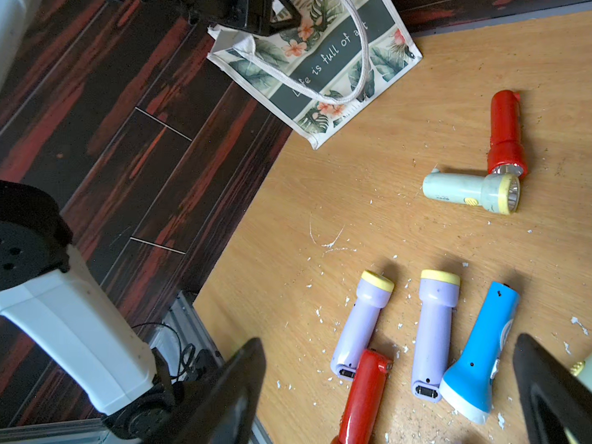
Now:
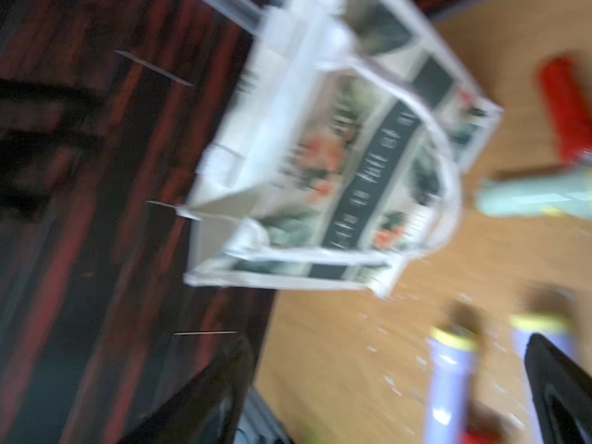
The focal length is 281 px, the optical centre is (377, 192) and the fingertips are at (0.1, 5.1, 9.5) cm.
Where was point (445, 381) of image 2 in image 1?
[360, 309]
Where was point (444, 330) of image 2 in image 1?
[371, 273]
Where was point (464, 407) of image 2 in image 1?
[369, 331]
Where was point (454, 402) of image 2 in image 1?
[363, 326]
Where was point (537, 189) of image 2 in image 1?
[466, 184]
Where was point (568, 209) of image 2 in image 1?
[483, 204]
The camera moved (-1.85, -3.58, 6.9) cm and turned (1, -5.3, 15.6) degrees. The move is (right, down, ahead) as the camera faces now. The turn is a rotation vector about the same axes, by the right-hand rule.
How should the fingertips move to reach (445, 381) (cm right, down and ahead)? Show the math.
Match in image 1: (360, 309)
Lens distortion: small
Corrected for the turn = (360, 309) rotated by (-1, 5.3, -15.6) degrees = (419, 312)
Disparity in y = 312 - 381 = -69 px
Pixels from centre = 312 - 192 = 120 px
Depth = (focal length * move down - pixels from centre * move ahead) / disparity = (281 * (-3.58) - 120 * 6.9) / (-69) = (-1005.98 - 828) / (-69) = -1833.98 / (-69) = 26.6 cm
Right of the camera ~ 6.4 cm
Down from the camera ~ 16.6 cm
Offset = (right, down, depth) - fingertips = (6.4, 16.6, 26.6) - (0.1, 5.1, 9.5) = (6.3, 11.5, 17.1) cm
Between the fingers? no
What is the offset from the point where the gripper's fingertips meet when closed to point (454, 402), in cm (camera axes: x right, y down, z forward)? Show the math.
Match in image 1: (363, 326)
Lens distortion: small
Corrected for the turn = (363, 326) rotated by (-1, 5.3, -15.6) degrees = (426, 328)
Disparity in y = 328 - 402 = -74 px
Pixels from centre = 328 - 192 = 136 px
Depth = (focal length * move down - pixels from centre * move ahead) / disparity = (281 * (-3.58) - 136 * 6.9) / (-74) = (-1005.98 - 938.4) / (-74) = -1944.38 / (-74) = 26.3 cm
Right of the camera ~ 7.2 cm
Down from the camera ~ 18.3 cm
Offset = (right, down, depth) - fingertips = (7.2, 18.3, 26.3) - (0.1, 5.1, 9.5) = (7.1, 13.2, 16.8) cm
Between the fingers? no
